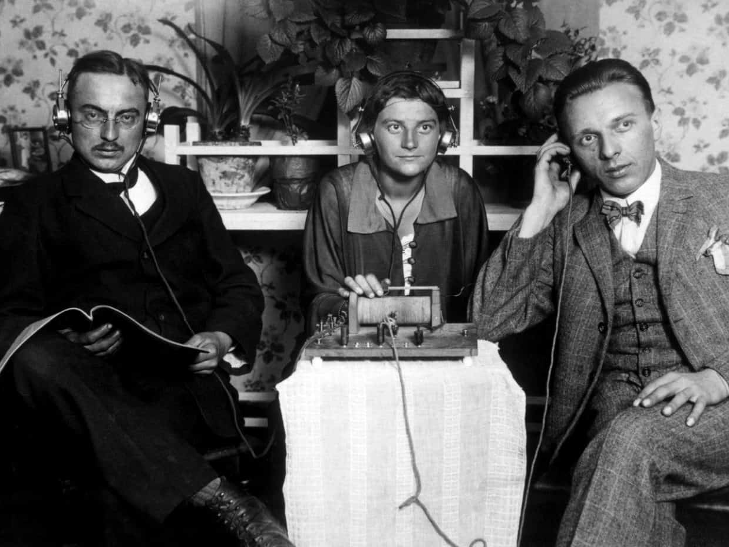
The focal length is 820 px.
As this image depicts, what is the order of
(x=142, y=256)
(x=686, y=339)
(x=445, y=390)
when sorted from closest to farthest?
1. (x=445, y=390)
2. (x=686, y=339)
3. (x=142, y=256)

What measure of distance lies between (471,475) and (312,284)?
1063 mm

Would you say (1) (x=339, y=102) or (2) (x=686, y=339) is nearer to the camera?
(2) (x=686, y=339)

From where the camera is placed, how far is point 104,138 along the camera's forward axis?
2.58 metres

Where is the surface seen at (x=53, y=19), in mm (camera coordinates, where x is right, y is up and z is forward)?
(-1391, 1136, 3631)

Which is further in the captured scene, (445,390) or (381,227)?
(381,227)

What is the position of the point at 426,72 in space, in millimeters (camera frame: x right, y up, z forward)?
(248, 800, 3245)

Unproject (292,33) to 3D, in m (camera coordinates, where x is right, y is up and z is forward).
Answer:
(-0.26, 0.87, 2.95)

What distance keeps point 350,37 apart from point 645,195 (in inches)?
48.2

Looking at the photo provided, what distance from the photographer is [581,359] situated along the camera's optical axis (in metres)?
2.36

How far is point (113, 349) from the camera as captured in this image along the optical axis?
2341 millimetres

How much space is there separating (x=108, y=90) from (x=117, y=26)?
48.1 inches

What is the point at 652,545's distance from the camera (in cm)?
187

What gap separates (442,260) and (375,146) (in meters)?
0.45

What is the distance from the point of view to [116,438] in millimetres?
2140

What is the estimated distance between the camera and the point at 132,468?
2.12 metres

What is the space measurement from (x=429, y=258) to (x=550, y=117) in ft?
2.50

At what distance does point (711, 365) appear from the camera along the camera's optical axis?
2.12 m

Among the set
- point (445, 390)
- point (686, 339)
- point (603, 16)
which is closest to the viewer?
point (445, 390)

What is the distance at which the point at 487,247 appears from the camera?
2881mm

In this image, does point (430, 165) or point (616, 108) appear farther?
point (430, 165)

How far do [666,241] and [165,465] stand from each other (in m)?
1.48

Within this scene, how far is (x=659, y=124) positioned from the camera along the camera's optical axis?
3485mm
